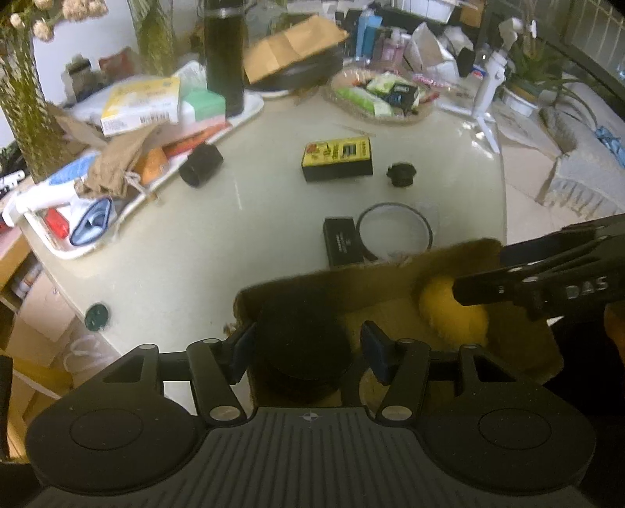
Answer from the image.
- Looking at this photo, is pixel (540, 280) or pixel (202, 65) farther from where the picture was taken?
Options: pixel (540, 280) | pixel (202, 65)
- pixel (202, 65)
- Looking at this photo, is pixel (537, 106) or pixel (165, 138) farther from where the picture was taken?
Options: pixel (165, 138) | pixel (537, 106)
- pixel (537, 106)
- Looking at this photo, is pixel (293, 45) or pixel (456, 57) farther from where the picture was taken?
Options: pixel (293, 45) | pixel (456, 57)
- pixel (456, 57)
